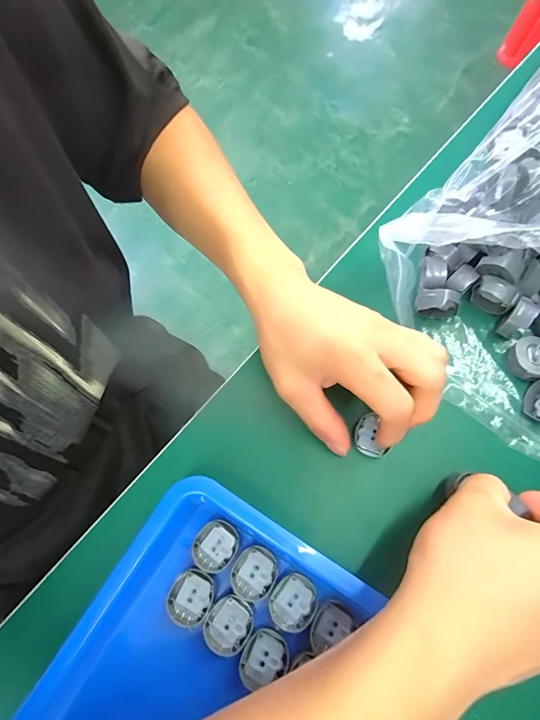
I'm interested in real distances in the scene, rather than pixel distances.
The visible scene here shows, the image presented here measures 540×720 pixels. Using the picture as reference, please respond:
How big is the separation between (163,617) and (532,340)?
29.4 centimetres

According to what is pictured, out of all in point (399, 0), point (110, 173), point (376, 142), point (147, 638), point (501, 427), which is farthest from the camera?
point (399, 0)

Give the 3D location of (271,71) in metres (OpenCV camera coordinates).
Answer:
(0.005, -1.097, 1.453)

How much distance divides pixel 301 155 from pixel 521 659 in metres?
1.47

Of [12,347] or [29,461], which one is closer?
[12,347]

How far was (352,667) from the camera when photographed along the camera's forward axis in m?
0.15

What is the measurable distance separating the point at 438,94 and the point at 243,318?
3.399ft

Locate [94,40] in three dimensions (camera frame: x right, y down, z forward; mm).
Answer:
(-105, -191, 228)

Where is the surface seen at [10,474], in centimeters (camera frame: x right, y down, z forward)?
(-16.1, 7.1, 23.7)

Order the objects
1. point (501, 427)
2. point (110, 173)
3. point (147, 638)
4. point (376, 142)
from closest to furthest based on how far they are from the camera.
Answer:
point (147, 638), point (501, 427), point (110, 173), point (376, 142)

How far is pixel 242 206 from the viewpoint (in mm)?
287

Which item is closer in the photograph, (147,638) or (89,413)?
(147,638)

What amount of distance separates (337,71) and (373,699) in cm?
182.7

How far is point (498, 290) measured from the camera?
0.893ft

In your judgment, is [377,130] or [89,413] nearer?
[89,413]

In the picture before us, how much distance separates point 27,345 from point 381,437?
8.61 inches

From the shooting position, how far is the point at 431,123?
1263mm

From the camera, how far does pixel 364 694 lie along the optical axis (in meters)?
0.15

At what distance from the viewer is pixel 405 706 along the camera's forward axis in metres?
0.14

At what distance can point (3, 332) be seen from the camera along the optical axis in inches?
8.37

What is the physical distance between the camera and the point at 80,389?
26.4cm

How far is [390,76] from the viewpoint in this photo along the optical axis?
139.1 cm

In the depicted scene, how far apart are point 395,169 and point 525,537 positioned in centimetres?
126.2
